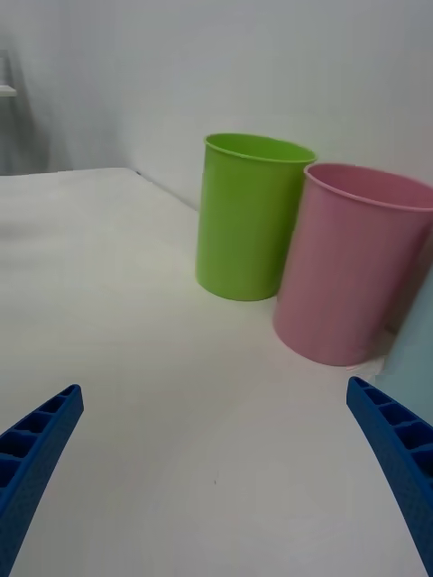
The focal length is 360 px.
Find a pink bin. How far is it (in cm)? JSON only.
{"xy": [352, 261], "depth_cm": 38.3}
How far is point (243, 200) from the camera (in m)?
0.475
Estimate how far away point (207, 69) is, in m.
0.708
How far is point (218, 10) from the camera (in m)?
0.644
